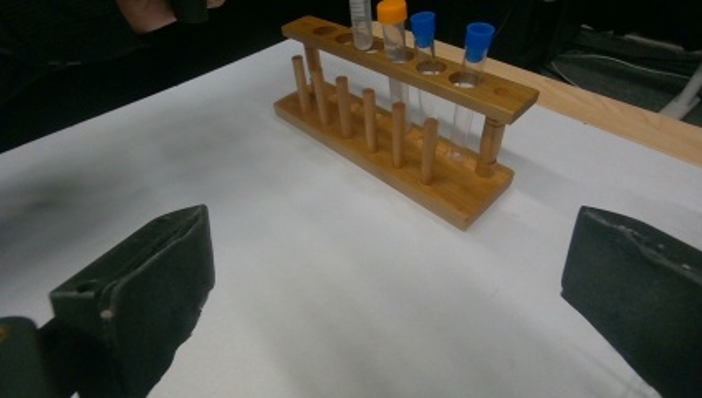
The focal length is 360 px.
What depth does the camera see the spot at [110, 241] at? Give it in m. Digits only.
0.285
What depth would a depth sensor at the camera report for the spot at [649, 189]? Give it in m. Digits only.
0.280
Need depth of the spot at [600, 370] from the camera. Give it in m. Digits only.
0.194
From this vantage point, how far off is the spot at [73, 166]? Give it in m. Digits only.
0.356
